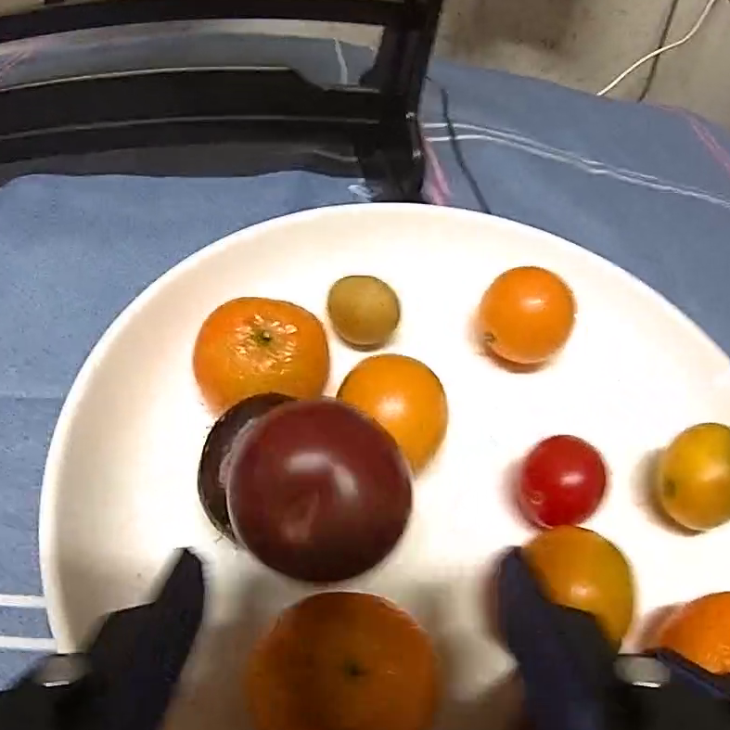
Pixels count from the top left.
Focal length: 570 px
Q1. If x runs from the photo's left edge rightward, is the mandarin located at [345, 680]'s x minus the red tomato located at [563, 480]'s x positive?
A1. no

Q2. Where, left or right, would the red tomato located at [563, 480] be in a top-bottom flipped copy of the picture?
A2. right

